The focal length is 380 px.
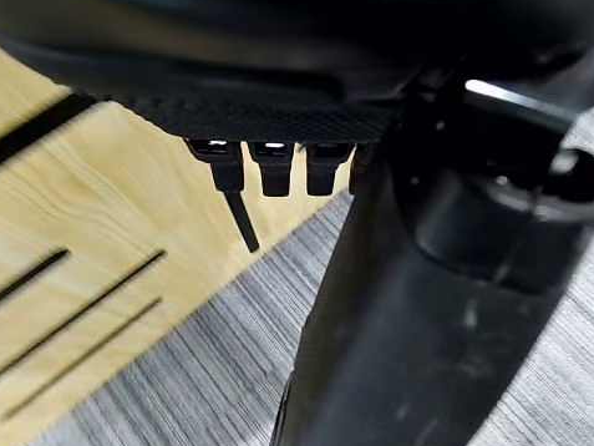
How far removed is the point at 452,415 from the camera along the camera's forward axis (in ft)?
0.22

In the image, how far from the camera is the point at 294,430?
0.287ft

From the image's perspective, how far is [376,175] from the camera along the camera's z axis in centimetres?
6.2

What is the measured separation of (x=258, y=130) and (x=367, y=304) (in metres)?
0.04

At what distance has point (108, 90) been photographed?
2.53 inches

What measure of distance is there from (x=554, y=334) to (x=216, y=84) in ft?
2.26

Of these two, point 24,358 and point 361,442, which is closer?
point 361,442

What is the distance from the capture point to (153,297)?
0.41 meters

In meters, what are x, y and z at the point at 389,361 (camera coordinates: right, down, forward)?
(0.016, 0.024, 0.064)

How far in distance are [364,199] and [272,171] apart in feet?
0.33

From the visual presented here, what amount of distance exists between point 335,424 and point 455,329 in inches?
1.41

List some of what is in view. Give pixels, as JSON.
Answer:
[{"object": "wooden stand", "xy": [3, 262]}]

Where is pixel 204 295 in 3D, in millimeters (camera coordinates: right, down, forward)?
(-126, 101, 522)

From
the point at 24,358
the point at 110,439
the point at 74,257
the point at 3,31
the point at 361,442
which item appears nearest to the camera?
the point at 3,31

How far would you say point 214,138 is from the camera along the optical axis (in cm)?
9.1

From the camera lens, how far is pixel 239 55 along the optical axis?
2.08 inches

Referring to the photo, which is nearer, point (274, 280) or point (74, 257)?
point (74, 257)

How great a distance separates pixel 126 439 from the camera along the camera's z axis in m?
0.54
